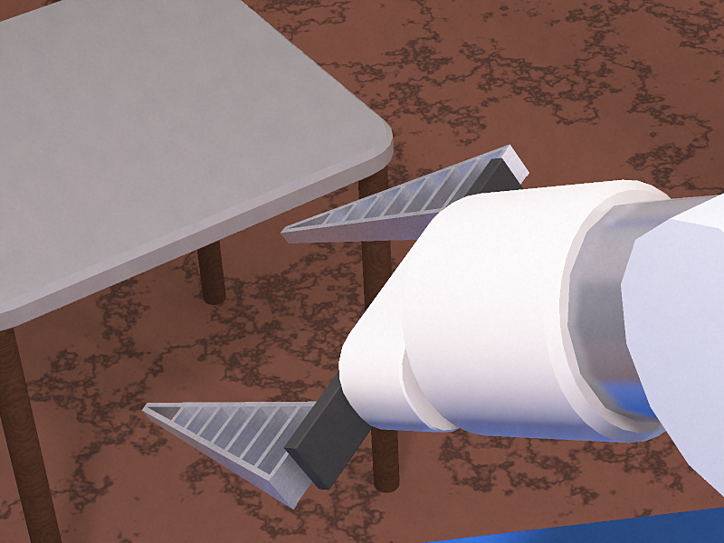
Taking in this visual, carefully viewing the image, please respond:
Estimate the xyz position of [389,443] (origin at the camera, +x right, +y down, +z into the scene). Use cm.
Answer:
(2.9, 18.1, 183.9)

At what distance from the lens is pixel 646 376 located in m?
0.45

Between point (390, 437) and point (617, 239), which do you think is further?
point (390, 437)

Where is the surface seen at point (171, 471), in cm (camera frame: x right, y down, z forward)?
(-21.0, 22.0, 192.3)

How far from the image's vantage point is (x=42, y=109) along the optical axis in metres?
1.66

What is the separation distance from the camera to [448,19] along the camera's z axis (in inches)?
102.90

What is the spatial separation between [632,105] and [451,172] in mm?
1859

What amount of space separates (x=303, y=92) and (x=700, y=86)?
95.6 centimetres

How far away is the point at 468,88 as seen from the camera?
247.2 centimetres

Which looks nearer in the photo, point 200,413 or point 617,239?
point 617,239

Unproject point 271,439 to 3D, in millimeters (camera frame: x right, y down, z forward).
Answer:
(-28, 53, 551)

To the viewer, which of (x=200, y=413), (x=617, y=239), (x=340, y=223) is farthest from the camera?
(x=340, y=223)

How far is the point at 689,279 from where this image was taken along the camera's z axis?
0.42m

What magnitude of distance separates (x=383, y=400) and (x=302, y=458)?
0.098ft

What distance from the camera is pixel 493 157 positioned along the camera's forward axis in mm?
599

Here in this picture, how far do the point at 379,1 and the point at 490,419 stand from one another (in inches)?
86.79

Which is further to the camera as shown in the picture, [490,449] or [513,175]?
[490,449]

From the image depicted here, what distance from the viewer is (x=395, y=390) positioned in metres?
0.52

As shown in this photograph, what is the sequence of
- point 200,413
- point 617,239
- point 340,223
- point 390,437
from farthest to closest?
1. point 390,437
2. point 340,223
3. point 200,413
4. point 617,239

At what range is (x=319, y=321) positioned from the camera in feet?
6.90

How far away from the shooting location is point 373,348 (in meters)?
0.52

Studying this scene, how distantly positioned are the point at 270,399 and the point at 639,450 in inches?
16.59

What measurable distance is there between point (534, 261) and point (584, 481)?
1445 mm
